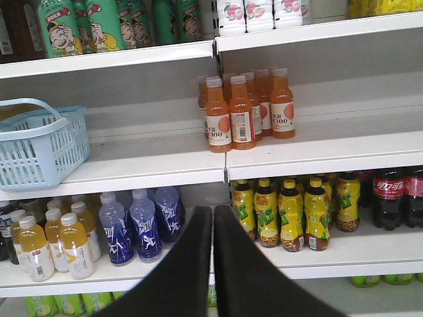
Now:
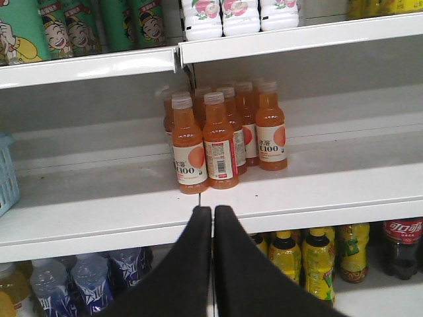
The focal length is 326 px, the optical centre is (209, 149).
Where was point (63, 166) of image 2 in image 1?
[118, 136]
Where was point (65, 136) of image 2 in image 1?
[120, 112]
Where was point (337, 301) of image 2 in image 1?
[331, 243]
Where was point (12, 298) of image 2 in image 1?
[85, 228]
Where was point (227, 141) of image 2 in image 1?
[247, 112]
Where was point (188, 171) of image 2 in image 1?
[217, 135]
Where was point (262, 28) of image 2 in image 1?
[275, 26]
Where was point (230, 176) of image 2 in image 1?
[249, 140]
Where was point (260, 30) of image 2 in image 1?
[274, 28]
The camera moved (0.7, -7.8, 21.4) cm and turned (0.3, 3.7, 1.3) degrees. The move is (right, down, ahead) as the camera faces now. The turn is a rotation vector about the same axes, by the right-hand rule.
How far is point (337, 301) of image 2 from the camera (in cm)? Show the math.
Match in image 1: (331, 243)
Lens distortion: small
Corrected for the turn = (331, 243) rotated by (-0.3, -3.7, -1.3) degrees = (310, 240)
Shift in y = 240 − 301 = -61 px
Pixels from centre = 240 − 149 = 91 px
Depth = (focal length × move down − pixels from centre × move ahead) ÷ shift = (326 × (-7.8) − 91 × 21.4) ÷ (-61) = (-2542.8 − 1947.4) ÷ (-61) = -4490.2 ÷ (-61) = 73.6 cm
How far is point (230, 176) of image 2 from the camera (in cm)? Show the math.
Match in image 1: (249, 140)
Lens distortion: small
Corrected for the turn = (249, 140) rotated by (-0.3, -3.7, -1.3) degrees = (228, 141)
Shift in y = 141 − 176 = -35 px
Pixels from centre = 141 − 149 = -8 px
Depth = (focal length × move down − pixels from centre × move ahead) ÷ shift = (326 × (-7.8) − (-8) × 21.4) ÷ (-35) = (-2542.8 − (-171.2)) ÷ (-35) = -2371.6 ÷ (-35) = 67.8 cm
